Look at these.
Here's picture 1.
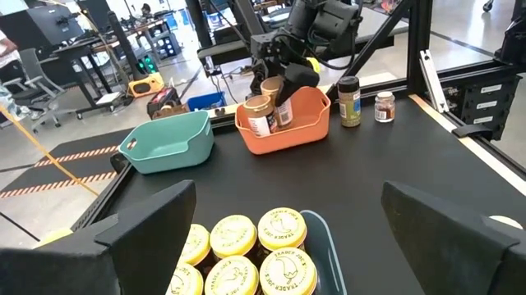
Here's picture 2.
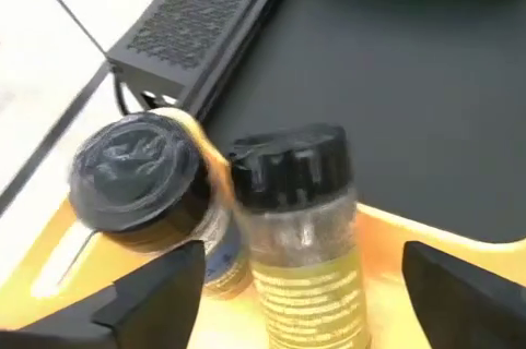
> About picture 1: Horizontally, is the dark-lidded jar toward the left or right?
Right
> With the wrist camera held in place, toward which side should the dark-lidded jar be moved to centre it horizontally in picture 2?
Right
